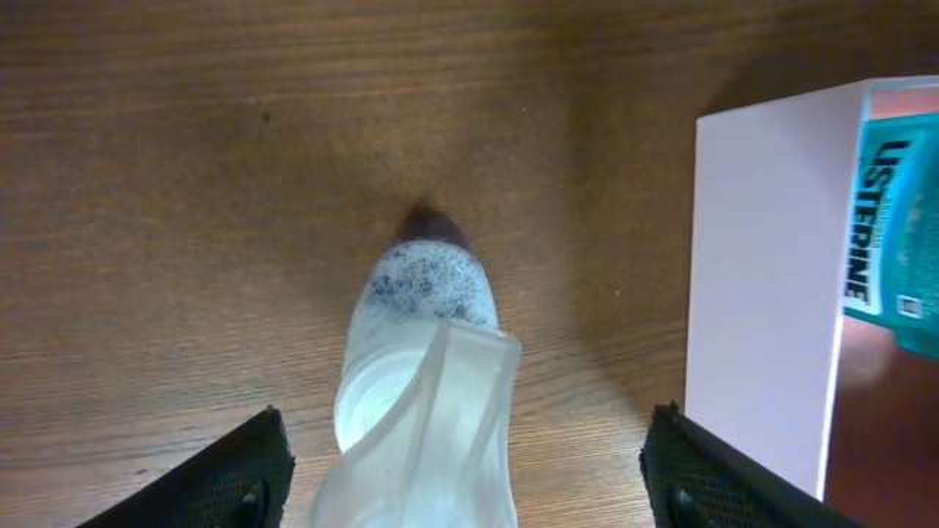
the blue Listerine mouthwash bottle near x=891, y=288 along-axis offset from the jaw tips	5 centimetres
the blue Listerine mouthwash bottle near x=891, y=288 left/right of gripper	right
